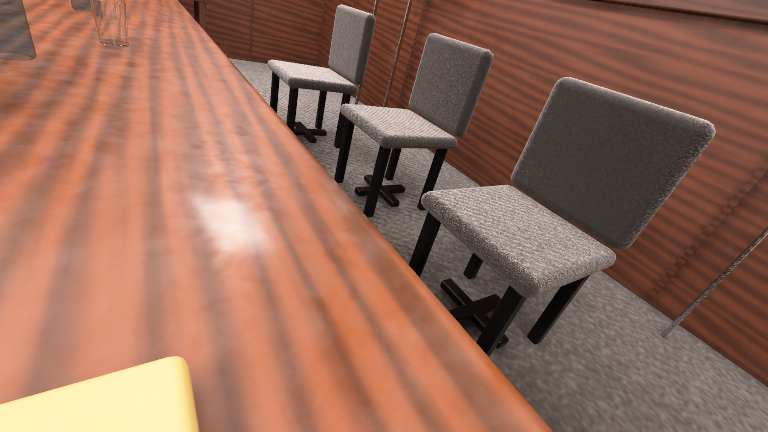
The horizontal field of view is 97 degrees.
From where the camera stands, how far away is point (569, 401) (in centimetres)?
121.0

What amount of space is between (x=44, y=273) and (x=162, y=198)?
137 millimetres

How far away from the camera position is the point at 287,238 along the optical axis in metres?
0.386

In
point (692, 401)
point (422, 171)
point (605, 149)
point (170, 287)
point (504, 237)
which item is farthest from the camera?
point (422, 171)

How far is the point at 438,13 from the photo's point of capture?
293.2 cm

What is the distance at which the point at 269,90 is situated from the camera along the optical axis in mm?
3606

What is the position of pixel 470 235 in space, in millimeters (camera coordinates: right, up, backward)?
(269, -61, -1055)

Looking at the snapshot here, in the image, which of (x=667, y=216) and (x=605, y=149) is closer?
(x=605, y=149)

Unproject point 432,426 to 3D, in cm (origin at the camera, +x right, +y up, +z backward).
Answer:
(3.5, -15.2, -24.5)

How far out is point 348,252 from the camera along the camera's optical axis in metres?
0.391

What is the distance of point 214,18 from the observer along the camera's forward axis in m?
4.090

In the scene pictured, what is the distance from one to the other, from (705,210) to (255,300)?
7.029ft

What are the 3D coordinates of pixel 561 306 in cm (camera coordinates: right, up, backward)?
(67.2, -34.3, -128.4)

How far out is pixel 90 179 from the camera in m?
0.389

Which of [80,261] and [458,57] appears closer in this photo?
[80,261]

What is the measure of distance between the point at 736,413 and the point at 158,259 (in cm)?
206.2

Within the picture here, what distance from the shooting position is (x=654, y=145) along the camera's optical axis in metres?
1.035

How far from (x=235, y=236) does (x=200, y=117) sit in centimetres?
36.4

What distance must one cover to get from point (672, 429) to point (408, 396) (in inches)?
60.17

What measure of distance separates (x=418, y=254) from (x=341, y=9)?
6.816ft

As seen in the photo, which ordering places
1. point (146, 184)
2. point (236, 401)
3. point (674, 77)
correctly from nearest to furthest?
point (236, 401) → point (146, 184) → point (674, 77)

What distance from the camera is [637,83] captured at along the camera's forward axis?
1813 millimetres
